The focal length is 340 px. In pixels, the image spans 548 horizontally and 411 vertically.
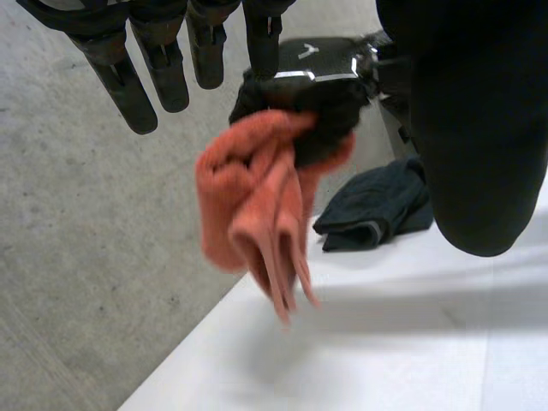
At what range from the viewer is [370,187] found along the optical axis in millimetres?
667

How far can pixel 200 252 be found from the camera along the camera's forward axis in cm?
75.4

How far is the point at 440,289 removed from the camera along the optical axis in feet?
1.375

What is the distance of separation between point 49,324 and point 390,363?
510mm

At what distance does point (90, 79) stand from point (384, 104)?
1.370 metres

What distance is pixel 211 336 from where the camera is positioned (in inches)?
24.47

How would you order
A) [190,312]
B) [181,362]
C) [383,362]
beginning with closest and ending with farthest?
1. [383,362]
2. [181,362]
3. [190,312]

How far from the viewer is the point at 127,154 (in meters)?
0.681

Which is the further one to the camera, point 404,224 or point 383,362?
point 404,224

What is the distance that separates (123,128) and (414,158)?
0.585 m

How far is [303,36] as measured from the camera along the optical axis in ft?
4.190

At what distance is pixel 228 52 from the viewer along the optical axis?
0.962 meters

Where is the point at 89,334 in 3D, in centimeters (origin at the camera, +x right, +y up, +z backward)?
(-31.3, -21.3, -56.3)

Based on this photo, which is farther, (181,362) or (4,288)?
(181,362)

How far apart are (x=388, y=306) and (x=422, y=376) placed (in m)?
0.119

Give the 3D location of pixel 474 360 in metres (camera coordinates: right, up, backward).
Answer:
(0.187, -0.143, -0.312)

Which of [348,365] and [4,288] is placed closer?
[348,365]

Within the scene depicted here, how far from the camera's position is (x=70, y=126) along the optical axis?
0.615 meters

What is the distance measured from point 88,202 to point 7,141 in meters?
0.152

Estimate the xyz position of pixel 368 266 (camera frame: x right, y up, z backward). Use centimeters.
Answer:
(15.4, -9.6, -55.3)

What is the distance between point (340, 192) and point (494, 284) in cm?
40.9

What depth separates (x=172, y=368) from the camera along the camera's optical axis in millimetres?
591

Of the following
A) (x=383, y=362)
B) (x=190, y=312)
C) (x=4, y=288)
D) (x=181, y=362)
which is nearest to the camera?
(x=383, y=362)
